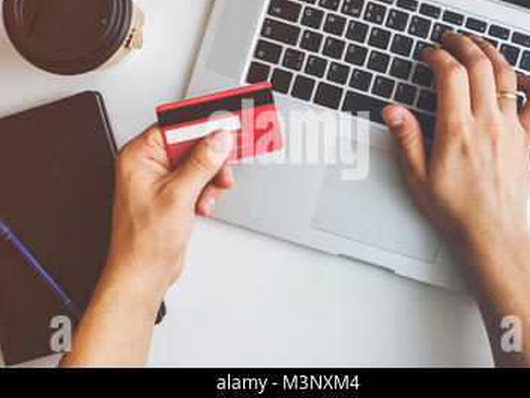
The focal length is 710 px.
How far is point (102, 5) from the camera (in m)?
0.500
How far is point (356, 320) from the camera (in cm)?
57.8
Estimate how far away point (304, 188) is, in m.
0.562
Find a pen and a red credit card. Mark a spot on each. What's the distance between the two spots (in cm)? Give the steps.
Pen: pixel (20, 250), depth ≈ 55.5 cm
Red credit card: pixel (222, 116), depth ≈ 51.7 cm
Gap across the image ≈ 19.3 cm
Depth gap = 55.5 - 51.7 = 3.8 cm
Distance = sqrt(gap across the image^2 + depth gap^2) = sqrt(19.3^2 + 3.8^2) = 19.7 cm
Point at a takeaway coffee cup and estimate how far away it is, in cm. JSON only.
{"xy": [71, 12], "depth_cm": 50.2}
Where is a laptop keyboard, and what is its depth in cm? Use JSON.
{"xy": [391, 66], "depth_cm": 55.8}
